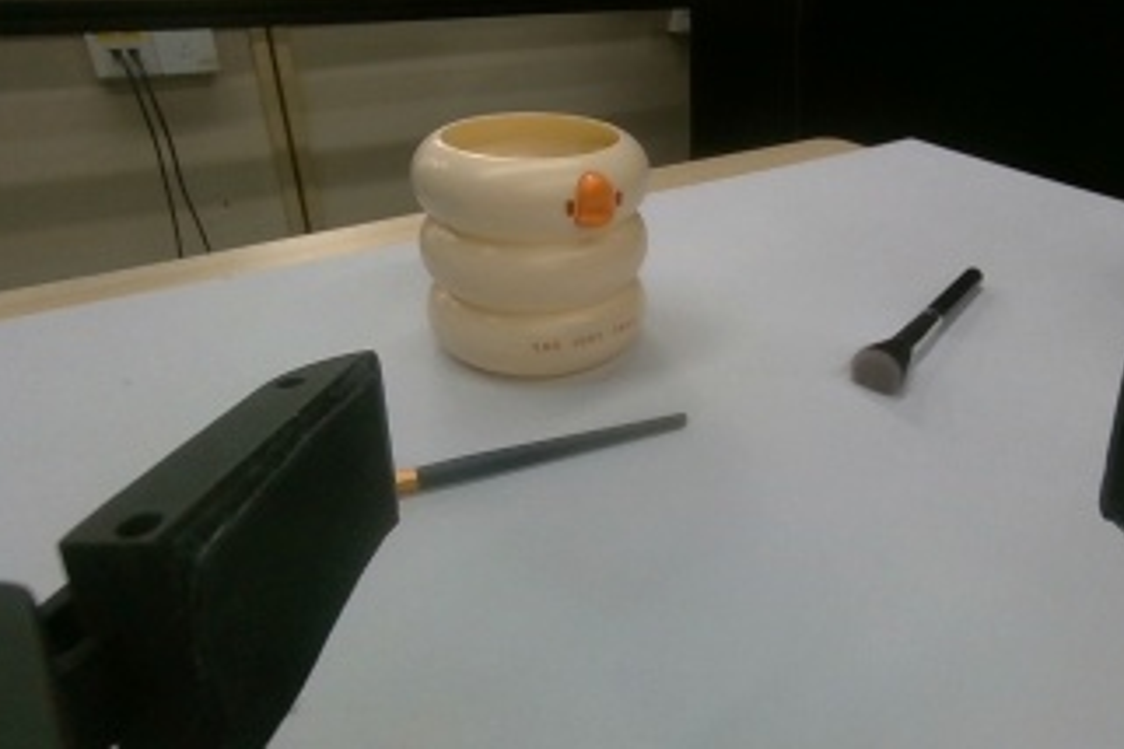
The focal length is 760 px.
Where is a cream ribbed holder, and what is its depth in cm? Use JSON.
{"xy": [530, 180], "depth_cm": 29.4}
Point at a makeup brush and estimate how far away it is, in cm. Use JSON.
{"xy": [880, 362], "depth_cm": 34.1}
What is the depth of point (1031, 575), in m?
0.250
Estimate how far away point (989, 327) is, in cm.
40.3
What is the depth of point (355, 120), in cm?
147.7
